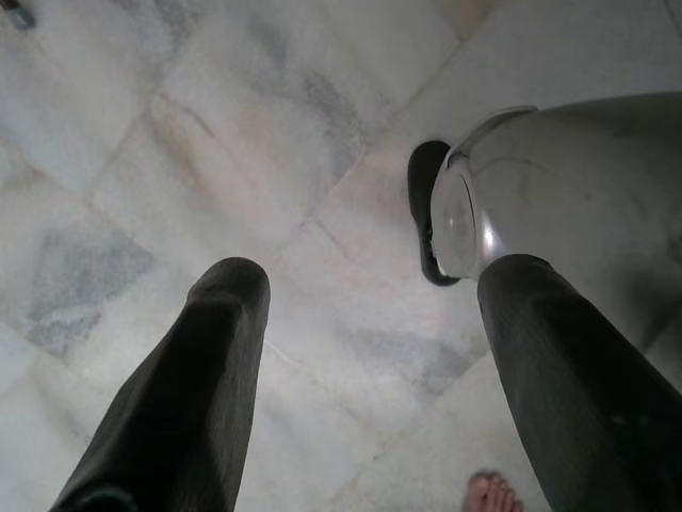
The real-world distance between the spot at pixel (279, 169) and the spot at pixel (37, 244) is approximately 378 millimeters.
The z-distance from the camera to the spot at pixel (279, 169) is 579 millimeters.
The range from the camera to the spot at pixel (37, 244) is 627 millimeters.
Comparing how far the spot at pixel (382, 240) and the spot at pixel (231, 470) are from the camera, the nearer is the spot at pixel (231, 470).
